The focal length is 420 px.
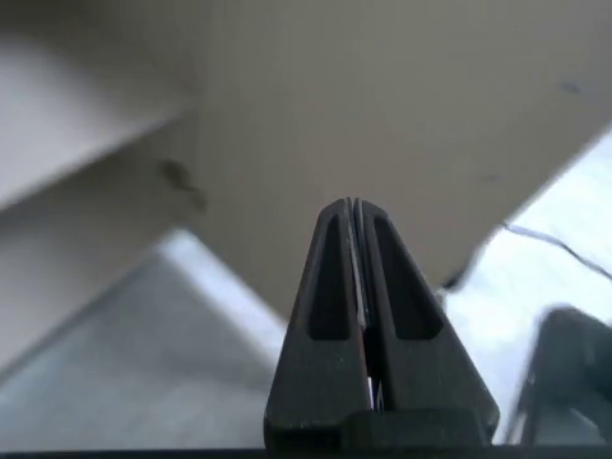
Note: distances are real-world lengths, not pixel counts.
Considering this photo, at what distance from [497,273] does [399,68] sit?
0.828 metres

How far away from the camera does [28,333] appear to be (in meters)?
0.598

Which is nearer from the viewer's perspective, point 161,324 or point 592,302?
point 161,324

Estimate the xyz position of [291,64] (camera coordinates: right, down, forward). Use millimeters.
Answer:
(-16, -183, 462)

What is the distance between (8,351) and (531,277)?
1.154m

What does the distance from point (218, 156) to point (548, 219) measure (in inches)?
43.61

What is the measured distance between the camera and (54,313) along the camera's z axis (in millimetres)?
624

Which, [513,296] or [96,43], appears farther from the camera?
[513,296]

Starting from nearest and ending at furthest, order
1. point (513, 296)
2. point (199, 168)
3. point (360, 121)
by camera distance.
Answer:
point (360, 121), point (199, 168), point (513, 296)

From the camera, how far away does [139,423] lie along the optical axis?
0.670 m

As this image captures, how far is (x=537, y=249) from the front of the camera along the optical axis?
1.188 metres

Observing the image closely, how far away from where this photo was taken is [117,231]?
28.70 inches

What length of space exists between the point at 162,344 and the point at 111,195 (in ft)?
0.929

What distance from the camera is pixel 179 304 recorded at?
803 millimetres

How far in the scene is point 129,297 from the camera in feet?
2.545

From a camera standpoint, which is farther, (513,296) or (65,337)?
(513,296)

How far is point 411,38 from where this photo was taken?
38.4 centimetres

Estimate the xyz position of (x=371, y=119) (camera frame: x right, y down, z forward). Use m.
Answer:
(0.073, -0.123, 0.460)

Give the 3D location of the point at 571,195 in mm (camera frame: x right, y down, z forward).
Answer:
(921, -118, 1394)

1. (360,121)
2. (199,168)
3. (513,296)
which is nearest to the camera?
(360,121)

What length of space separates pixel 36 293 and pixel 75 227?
12.6cm

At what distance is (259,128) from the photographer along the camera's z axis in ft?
1.771

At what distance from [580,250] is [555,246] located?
88 mm
